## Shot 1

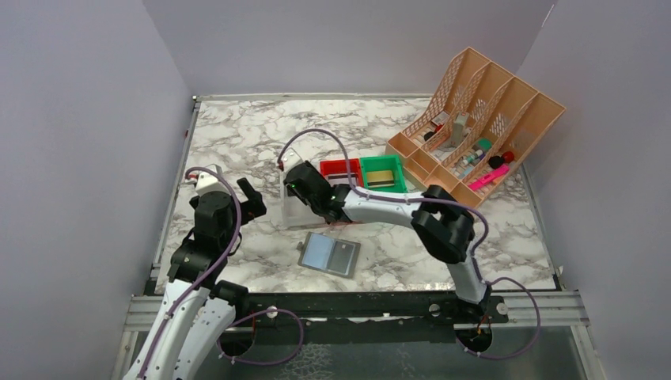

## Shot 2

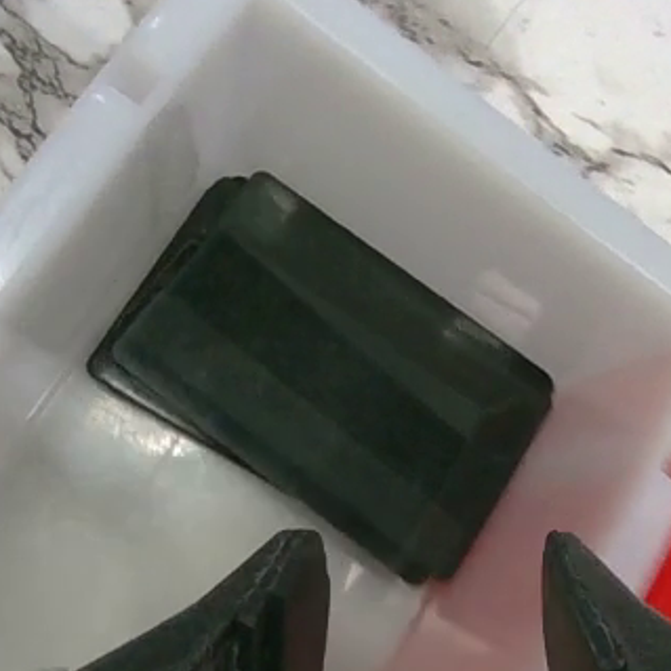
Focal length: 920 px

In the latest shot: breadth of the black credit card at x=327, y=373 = 6 cm
